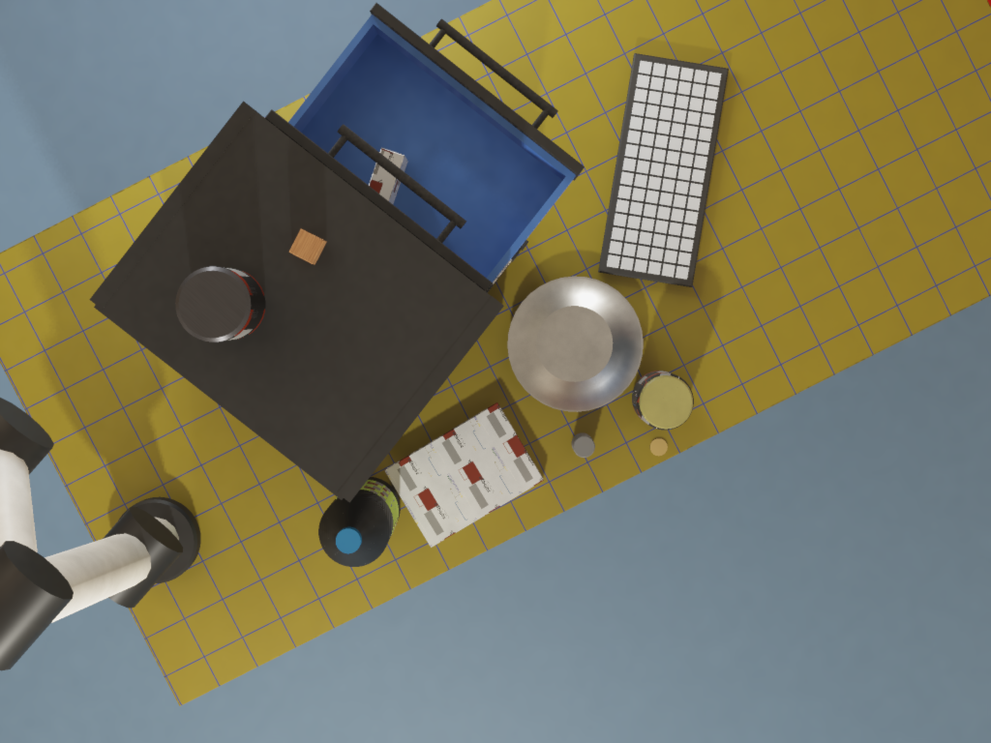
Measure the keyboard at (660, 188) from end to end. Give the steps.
True size ≈ 29.9 cm
Edge pixels: (645, 279), (681, 61)
Size in pixels = √((681 − 645)² + (279 − 61)²) = 221 px
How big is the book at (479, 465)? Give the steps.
True size ≈ 17.8 cm
Edge pixels: (408, 508), (520, 441)
Size in pixels = √((520 − 408)² + (508 − 441)²) = 131 px
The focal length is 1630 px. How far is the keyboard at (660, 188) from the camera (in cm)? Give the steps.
Depth = focal length × true size ÷ size in pixels = 1630 × 29.9 ÷ 221 = 220.5 cm
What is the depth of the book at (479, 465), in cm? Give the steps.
Depth = focal length × true size ÷ size in pixels = 1630 × 17.8 ÷ 131 = 221.5 cm
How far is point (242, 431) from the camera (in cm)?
224.2
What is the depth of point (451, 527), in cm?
222.1
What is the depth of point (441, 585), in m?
2.915
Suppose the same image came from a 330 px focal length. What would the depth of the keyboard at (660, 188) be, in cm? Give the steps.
Depth = focal length × true size ÷ size in pixels = 330 × 29.9 ÷ 221 = 44.6 cm
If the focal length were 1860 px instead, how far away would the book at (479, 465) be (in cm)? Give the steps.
Depth = focal length × true size ÷ size in pixels = 1860 × 17.8 ÷ 131 = 252.7 cm
